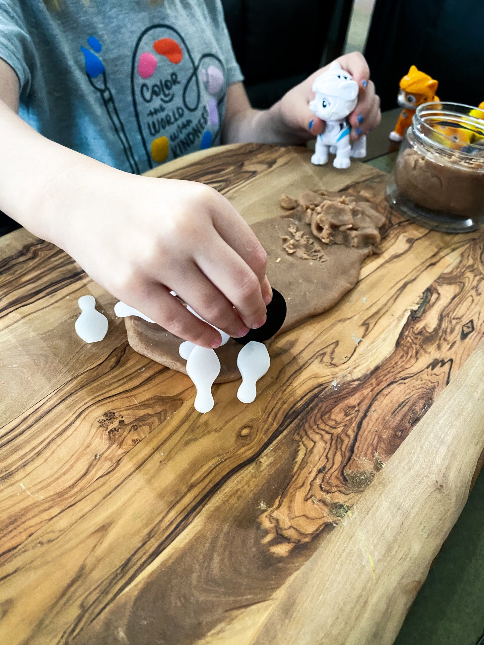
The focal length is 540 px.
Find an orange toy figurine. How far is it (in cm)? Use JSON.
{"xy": [413, 98], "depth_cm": 43.4}
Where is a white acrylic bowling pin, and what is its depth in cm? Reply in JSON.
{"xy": [203, 375], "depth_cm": 24.4}
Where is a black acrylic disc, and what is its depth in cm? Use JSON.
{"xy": [270, 323], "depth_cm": 25.4}
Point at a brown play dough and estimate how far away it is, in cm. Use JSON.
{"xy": [291, 267], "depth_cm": 29.7}
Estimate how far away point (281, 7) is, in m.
0.613
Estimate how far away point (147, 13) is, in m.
0.345
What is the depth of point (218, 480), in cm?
22.2
